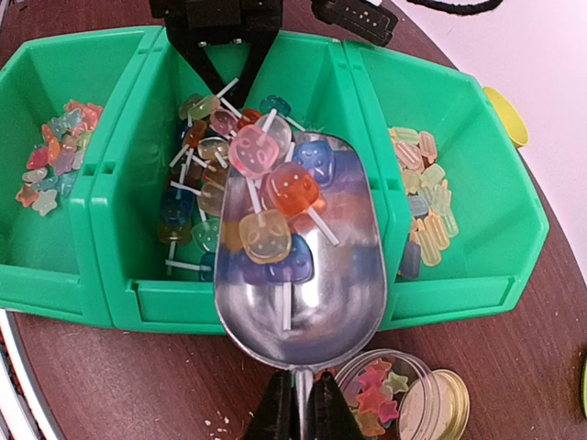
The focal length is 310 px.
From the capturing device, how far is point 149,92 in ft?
0.454

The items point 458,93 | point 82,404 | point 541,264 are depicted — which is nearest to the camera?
point 82,404

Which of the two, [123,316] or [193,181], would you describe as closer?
[123,316]

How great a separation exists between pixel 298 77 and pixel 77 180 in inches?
6.37

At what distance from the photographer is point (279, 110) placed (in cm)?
21.9

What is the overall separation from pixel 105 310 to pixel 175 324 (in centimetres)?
3.5

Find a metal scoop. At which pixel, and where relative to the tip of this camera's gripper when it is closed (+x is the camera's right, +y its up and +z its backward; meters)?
(316,302), offset (0.004, 0.027, -0.005)

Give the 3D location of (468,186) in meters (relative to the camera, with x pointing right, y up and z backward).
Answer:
(0.134, 0.025, -0.220)

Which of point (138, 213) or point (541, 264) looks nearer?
point (138, 213)

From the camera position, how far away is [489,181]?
0.198m

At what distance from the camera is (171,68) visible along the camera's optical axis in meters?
0.170

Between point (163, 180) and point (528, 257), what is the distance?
236 mm

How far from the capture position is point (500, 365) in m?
0.270

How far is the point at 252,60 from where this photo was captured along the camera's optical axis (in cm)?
17.7

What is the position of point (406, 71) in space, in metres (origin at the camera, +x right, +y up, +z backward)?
(0.081, 0.110, -0.205)

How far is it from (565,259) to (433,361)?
37.3 centimetres

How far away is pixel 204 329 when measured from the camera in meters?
0.133

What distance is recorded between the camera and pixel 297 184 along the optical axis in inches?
4.30
